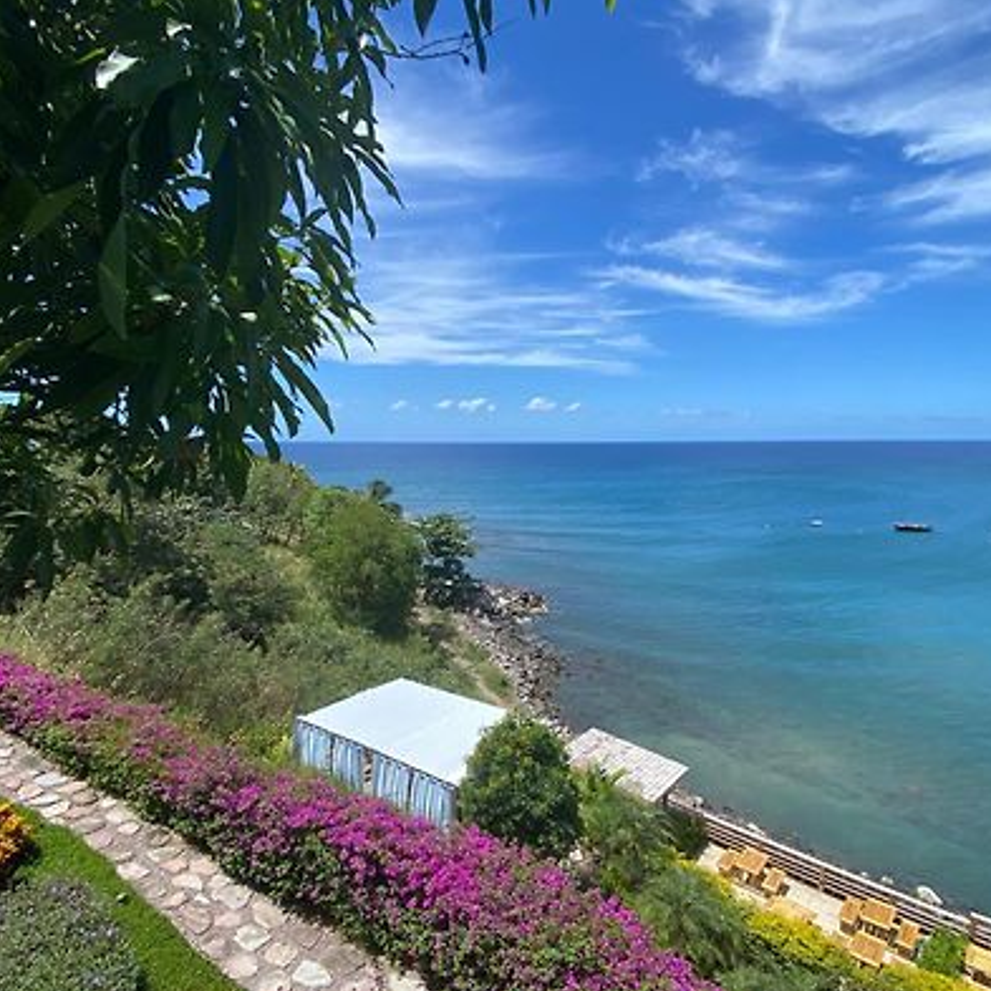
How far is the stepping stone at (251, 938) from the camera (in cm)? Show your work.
Edges: (240, 927), (261, 947)
Actual size ≈ 25.1 cm
Size in the image = sqrt((261 - 240)^2 + (947 - 927)^2) = 29 px
Focal length ≈ 740 px
Distance from the camera = focal length * actual size / size in the image = 740 * 25.1 / 29 = 640.5 cm
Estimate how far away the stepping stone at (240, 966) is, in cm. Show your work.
Edges: (222, 966), (258, 966)
Actual size ≈ 29.8 cm
Size in the image = 258 - 222 = 36 px
Distance from the camera = focal length * actual size / size in the image = 740 * 29.8 / 36 = 612.6 cm
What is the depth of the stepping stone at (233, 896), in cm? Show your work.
Edges: (211, 889), (248, 904)
Actual size ≈ 37.0 cm
Size in the image = sqrt((248 - 211)^2 + (904 - 889)^2) = 40 px
Distance from the camera = focal length * actual size / size in the image = 740 * 37.0 / 40 = 684.5 cm
